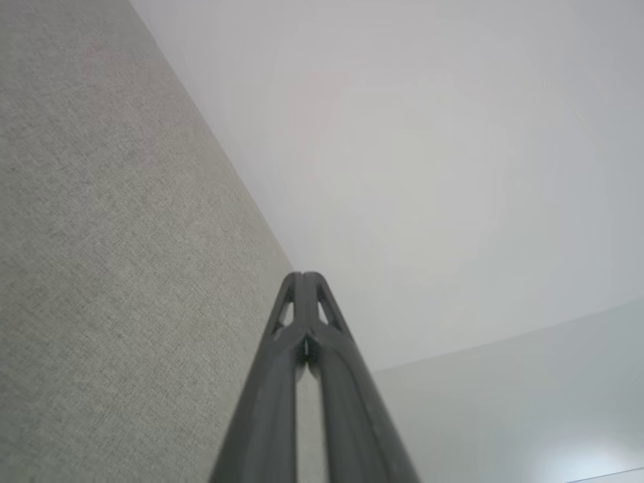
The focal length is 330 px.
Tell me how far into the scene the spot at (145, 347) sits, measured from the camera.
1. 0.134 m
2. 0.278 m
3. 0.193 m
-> 3
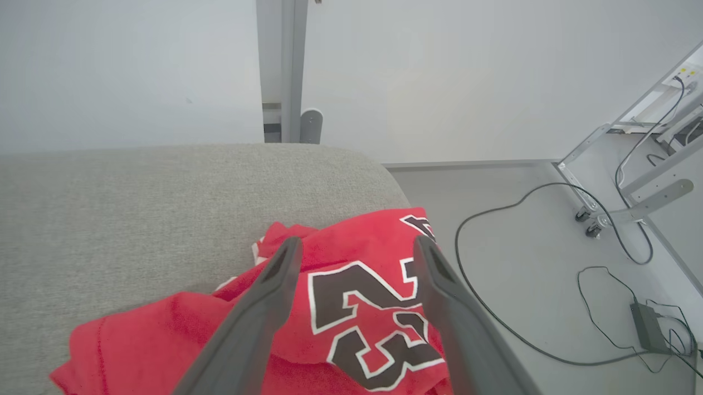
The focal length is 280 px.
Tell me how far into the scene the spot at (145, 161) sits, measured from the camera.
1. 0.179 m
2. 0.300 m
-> 2
